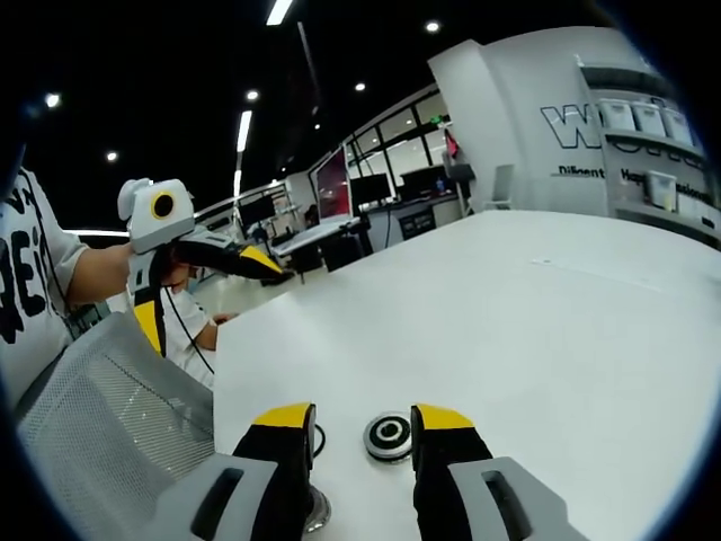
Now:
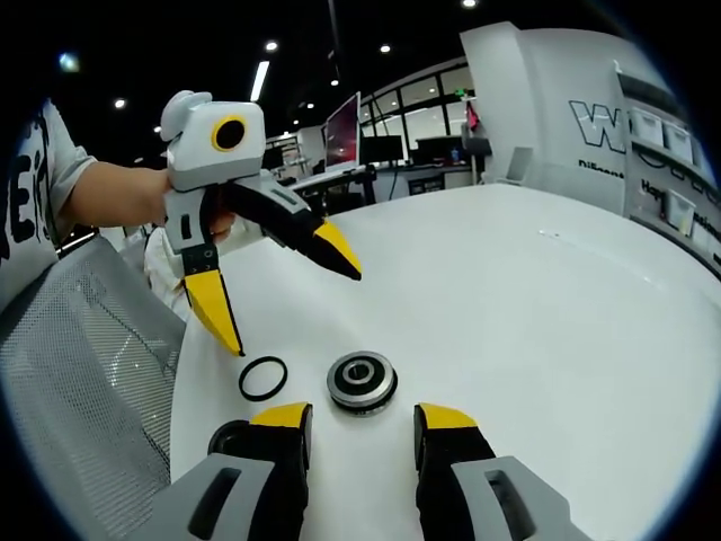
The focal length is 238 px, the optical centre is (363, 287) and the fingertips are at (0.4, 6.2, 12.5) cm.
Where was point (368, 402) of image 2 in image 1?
[396, 454]
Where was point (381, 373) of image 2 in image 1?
[407, 431]
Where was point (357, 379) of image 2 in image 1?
[388, 436]
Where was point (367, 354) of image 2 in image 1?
[395, 414]
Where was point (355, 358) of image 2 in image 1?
[386, 419]
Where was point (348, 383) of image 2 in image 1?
[380, 440]
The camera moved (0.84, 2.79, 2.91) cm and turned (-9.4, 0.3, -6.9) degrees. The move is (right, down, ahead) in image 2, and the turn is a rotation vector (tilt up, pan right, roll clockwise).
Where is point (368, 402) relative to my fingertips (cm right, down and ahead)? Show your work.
Same point in image 1: (396, 454)
Lens distortion: too large to triangulate
Depth by eye ~ 12.3 cm
Right of the camera ~ 0.3 cm
Down from the camera ~ 6.4 cm
From the fingertips = (right, down, depth) - fingertips = (0.3, 6.4, 12.3) - (0.4, 6.2, 12.5) = (-0.1, 0.2, -0.2) cm
Between the fingers? yes
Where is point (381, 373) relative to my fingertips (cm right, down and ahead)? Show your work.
Same point in image 1: (407, 431)
Lens distortion: too large to triangulate
Depth by eye ~ 13.7 cm
Right of the camera ~ 1.1 cm
Down from the camera ~ 5.2 cm
From the fingertips = (right, down, depth) - fingertips = (1.1, 5.2, 13.7) - (0.4, 6.2, 12.5) = (0.7, -1.0, 1.2) cm
Between the fingers? maybe
